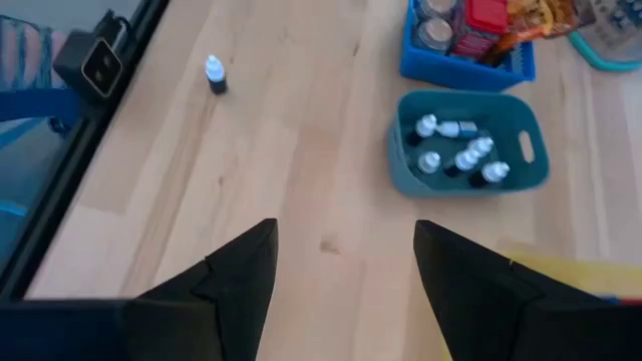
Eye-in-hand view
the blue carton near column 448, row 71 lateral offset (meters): right: 0.137
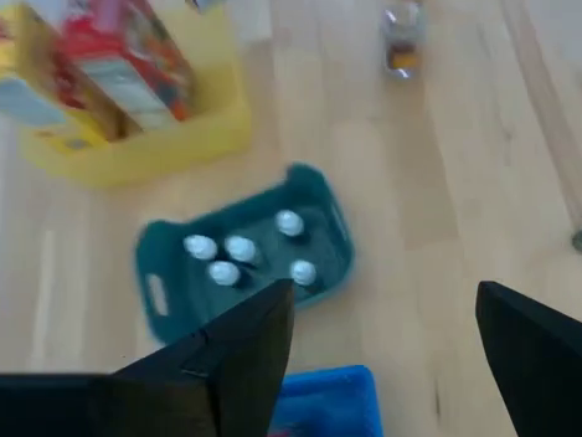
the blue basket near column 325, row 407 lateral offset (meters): left: 0.027
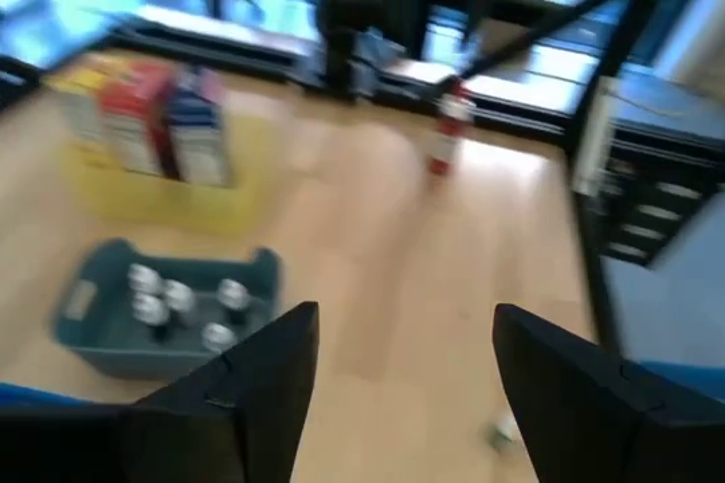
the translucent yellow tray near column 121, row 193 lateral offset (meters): left: 0.245
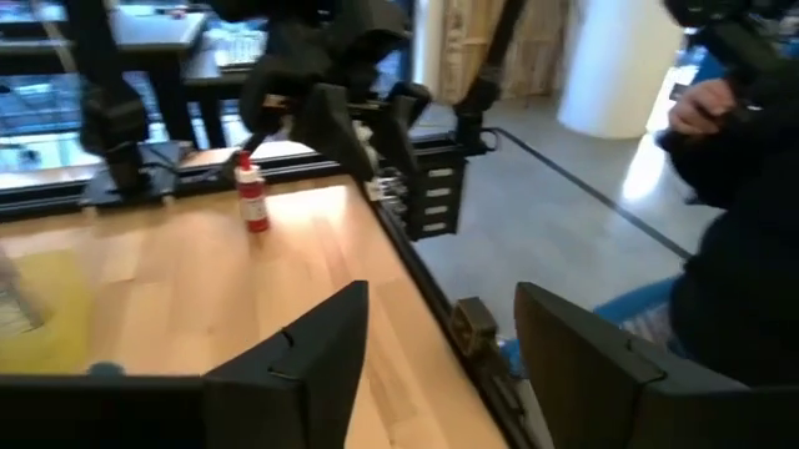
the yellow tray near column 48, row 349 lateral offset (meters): left: 0.344
